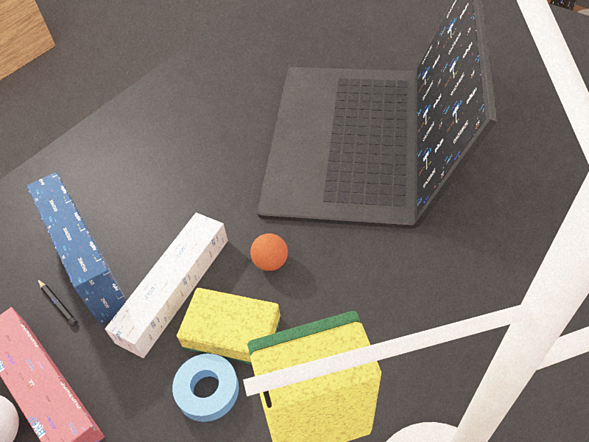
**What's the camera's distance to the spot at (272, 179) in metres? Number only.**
0.808

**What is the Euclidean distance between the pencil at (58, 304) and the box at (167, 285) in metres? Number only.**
0.148

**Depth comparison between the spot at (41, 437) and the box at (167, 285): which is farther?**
box at (167, 285)

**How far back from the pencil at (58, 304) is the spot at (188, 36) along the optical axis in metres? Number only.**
1.533

